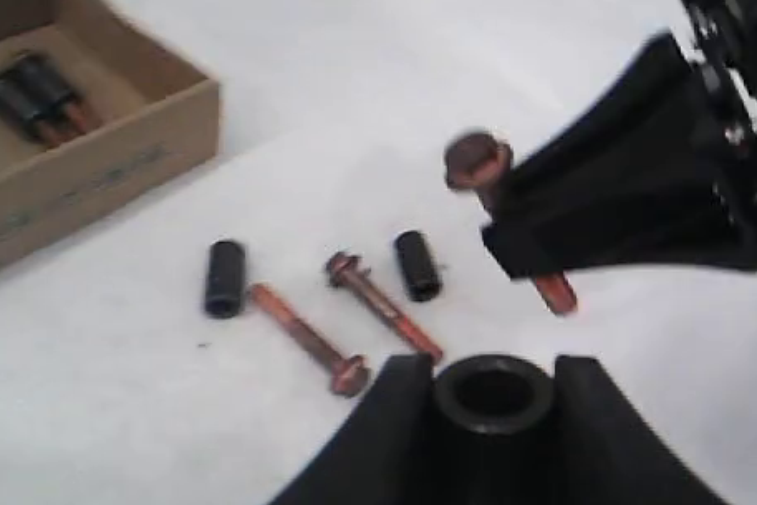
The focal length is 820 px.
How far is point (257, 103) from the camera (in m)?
0.49
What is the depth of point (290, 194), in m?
0.44
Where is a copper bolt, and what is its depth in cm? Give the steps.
Location: (342, 269)
Edge pixels: (330, 258), (430, 337)
Span in pixels = √((430 - 330)² + (337 - 258)²) = 127 px
Real span ≈ 6.2 cm
Distance = focal length · real span / span in pixels = 820 · 6.2 / 127 = 40.0 cm
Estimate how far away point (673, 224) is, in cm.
22.1
